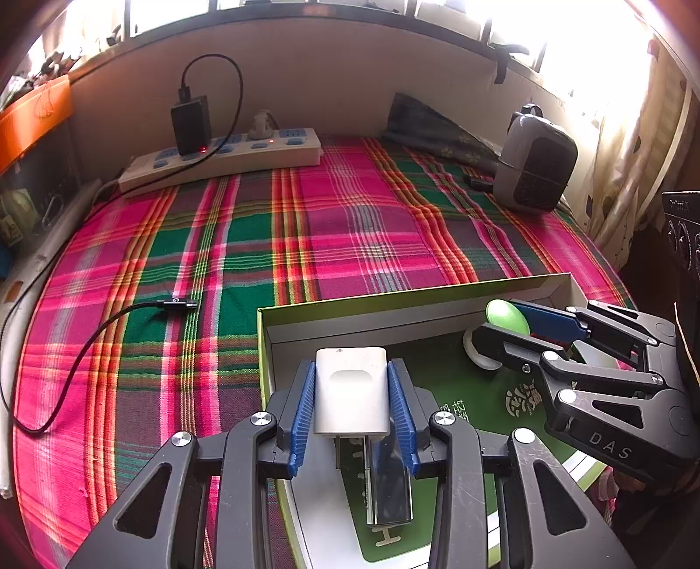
Q: Tell which is farther away: the spot at pixel 330,251 or the spot at pixel 557,356.
A: The spot at pixel 330,251.
Q: Find the distance between the spot at pixel 356,401 and the camera. Round it.
A: 10 cm.
Q: What's the range from the camera to the spot at pixel 283,198? Round it.
A: 24 cm.
Q: More than 30 cm between the camera and the spot at pixel 493,364?
A: No.
Q: How far is the spot at pixel 557,356 away from the spot at pixel 435,167? Round it.
A: 32 cm.
